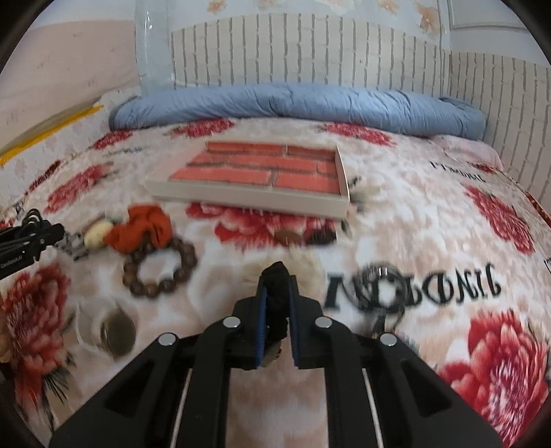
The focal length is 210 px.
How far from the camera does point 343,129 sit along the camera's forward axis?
689mm

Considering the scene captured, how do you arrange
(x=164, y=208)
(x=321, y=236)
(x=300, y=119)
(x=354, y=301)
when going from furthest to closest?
1. (x=300, y=119)
2. (x=164, y=208)
3. (x=321, y=236)
4. (x=354, y=301)

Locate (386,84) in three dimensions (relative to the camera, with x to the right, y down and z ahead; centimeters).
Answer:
(66.8, -85.8, 94.7)

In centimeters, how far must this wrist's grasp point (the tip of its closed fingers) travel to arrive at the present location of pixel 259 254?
10.9

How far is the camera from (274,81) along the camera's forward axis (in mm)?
1046

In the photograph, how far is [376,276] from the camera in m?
0.210

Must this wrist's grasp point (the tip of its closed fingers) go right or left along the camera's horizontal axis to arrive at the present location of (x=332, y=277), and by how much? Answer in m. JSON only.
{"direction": "right", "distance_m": 0.057}

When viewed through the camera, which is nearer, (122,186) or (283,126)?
(122,186)

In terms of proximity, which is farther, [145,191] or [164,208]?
[145,191]

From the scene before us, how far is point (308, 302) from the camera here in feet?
0.299

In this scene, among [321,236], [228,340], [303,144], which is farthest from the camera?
[303,144]

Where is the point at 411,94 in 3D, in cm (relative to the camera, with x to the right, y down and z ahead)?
(64.1, -62.7, 71.0)

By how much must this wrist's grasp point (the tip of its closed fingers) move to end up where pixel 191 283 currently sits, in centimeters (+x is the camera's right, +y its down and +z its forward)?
(-8.8, 2.2, 7.2)

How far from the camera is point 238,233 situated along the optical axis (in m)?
0.265

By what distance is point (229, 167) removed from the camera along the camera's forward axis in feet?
1.337

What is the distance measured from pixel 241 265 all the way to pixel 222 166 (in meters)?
0.258

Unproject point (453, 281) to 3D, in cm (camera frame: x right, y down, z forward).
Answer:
(21.8, 6.8, 18.7)

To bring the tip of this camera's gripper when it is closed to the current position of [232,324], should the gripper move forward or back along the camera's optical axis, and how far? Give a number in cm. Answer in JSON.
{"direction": "back", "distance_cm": 5.5}

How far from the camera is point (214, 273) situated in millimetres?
212

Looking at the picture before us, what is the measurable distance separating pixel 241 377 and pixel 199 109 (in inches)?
37.61

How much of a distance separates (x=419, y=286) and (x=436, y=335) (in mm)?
66

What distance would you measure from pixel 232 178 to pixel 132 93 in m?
1.268

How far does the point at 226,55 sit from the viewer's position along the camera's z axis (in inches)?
37.12

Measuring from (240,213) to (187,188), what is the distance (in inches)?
3.63

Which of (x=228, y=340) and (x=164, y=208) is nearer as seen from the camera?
(x=228, y=340)

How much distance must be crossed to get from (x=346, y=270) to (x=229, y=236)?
14.3 cm

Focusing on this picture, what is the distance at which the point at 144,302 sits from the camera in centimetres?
17.8
